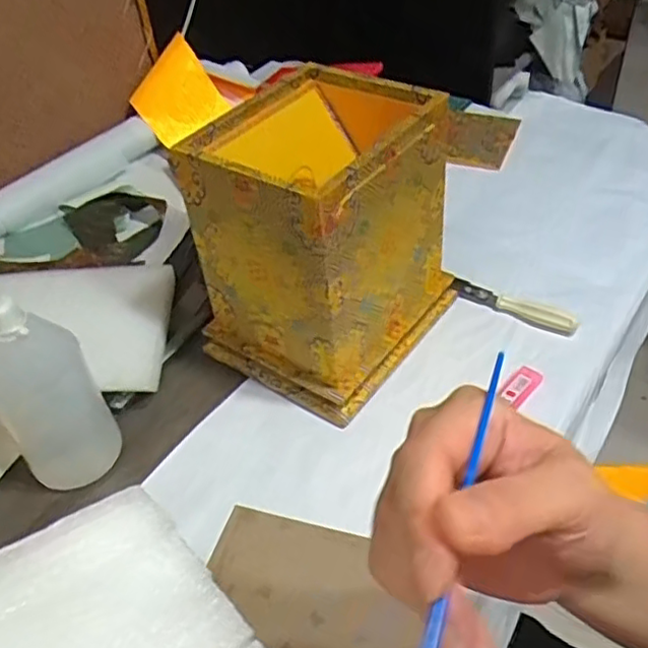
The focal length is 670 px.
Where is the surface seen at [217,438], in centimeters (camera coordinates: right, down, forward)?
(-9.1, 9.8, 57.0)

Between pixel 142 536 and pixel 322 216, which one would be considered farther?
pixel 322 216

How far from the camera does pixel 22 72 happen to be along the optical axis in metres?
0.84

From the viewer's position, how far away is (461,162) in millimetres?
857

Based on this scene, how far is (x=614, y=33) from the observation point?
1774 mm

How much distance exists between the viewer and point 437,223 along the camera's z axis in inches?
23.78

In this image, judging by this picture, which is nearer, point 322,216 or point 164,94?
point 322,216

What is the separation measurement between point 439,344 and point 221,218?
240 mm

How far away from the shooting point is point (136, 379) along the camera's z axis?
0.59 m

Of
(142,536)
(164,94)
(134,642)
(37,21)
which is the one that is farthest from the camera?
(164,94)

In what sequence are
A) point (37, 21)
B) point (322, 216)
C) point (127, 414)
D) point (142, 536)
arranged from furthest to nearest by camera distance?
point (37, 21) → point (127, 414) → point (322, 216) → point (142, 536)

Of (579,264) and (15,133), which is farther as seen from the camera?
(15,133)

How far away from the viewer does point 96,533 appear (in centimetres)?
23.3

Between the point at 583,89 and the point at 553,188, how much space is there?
1.02 metres

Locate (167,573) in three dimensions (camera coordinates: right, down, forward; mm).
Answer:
(-53, 84, 223)

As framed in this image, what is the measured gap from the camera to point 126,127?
911 millimetres

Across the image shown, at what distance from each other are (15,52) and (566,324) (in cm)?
72.6

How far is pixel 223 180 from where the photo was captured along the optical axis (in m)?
0.49

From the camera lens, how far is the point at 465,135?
2.937 ft

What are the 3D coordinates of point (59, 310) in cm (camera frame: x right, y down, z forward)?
(-25.4, -1.3, 63.8)

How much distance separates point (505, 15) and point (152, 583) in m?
1.49

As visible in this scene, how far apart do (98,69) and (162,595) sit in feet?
2.76

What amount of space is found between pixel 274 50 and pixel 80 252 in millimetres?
874
